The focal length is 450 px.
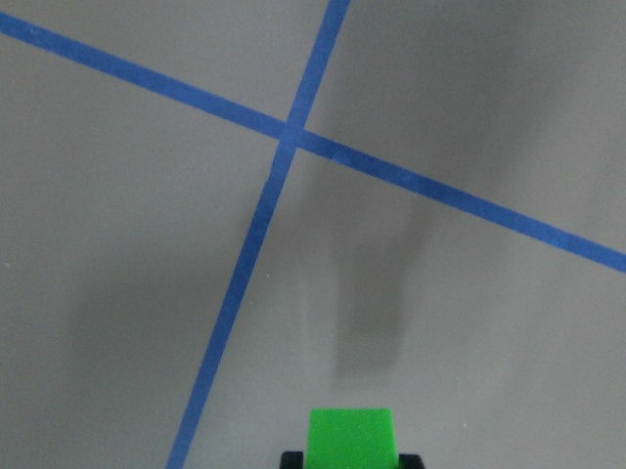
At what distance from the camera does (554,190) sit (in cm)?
25.4

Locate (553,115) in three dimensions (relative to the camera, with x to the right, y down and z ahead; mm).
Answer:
(130, -64, 247)

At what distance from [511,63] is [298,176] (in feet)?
0.423

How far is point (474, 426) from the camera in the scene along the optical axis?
0.916 feet

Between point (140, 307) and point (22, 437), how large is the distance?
112mm

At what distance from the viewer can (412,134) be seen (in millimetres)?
248

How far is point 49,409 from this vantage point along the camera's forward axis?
272 mm

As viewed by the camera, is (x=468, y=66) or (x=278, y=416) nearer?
(x=468, y=66)

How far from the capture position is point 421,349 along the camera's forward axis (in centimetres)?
27.1

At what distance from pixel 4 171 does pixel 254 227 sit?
0.460 ft

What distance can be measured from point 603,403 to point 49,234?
0.344 meters

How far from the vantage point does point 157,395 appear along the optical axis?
274 millimetres

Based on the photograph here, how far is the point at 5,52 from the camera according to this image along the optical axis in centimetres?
23.7

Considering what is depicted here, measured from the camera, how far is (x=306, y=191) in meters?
0.254

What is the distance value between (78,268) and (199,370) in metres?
0.092

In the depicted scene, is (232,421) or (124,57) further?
(232,421)

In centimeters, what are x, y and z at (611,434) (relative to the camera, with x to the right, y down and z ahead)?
(18.6, 12.6, 28.0)

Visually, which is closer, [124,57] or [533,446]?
[124,57]

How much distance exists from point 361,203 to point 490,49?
0.349 feet

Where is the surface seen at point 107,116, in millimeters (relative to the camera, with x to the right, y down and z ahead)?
(-112, -63, 244)

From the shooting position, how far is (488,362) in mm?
272
